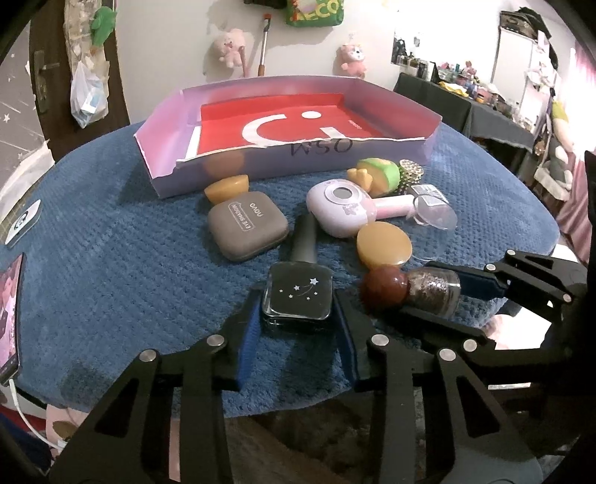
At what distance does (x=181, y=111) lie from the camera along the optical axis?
0.296m

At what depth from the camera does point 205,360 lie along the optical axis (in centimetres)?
6.5

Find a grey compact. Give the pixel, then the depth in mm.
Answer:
(248, 231), 142 mm

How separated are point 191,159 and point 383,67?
165.2cm

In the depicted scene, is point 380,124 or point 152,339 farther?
point 380,124

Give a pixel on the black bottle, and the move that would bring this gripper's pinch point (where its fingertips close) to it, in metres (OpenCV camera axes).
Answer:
[297,300], offset (0.001, -0.005, -0.022)

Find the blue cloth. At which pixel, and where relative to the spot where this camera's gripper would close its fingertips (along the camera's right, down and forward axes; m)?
(112, 268), offset (-0.141, -0.012, 0.004)

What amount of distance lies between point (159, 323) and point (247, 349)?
0.071m

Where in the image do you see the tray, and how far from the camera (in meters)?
(164, 175), 0.165 meters

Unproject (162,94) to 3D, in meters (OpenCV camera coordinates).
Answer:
(-0.795, -0.860, 1.002)

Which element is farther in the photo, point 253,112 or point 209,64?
point 209,64

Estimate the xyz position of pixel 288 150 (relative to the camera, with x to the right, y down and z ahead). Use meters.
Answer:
(-0.006, -0.073, 0.183)

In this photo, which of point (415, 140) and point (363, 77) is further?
point (363, 77)

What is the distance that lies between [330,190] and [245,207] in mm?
61

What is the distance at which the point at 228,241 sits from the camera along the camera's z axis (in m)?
0.138

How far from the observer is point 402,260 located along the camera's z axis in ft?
0.429

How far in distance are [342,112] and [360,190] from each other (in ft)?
0.876

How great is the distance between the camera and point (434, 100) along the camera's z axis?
101.0 cm

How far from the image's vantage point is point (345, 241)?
0.159 meters

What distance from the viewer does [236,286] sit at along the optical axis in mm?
134

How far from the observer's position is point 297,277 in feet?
0.388

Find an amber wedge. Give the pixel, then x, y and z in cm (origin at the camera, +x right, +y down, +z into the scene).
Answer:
(227,188), at (-5.2, -3.9, 17.0)

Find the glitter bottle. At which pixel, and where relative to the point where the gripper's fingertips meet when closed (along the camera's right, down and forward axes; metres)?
(432, 292), offset (0.074, -0.006, -0.025)
